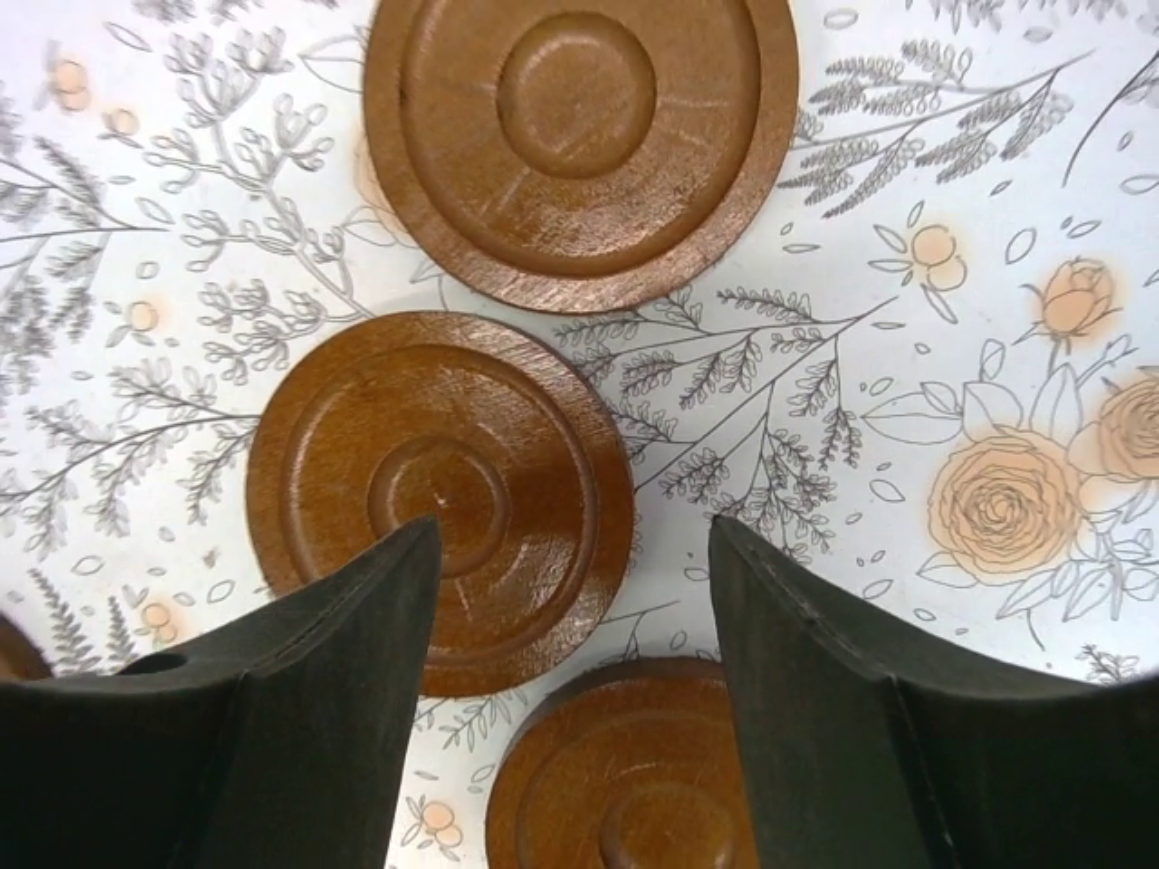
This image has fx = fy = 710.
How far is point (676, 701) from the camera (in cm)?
19.8
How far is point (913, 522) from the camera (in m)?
0.19
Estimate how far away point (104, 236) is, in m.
0.21
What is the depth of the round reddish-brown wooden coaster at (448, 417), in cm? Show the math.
Actual size ≈ 10.7 cm
Opposite edges: (284, 382), (608, 605)
Apparent size = √((608 − 284)² + (605 − 382)²) = 393 px
Depth = focal length × actual size ÷ apparent size = 710 × 10.7 ÷ 393 = 19.3 cm
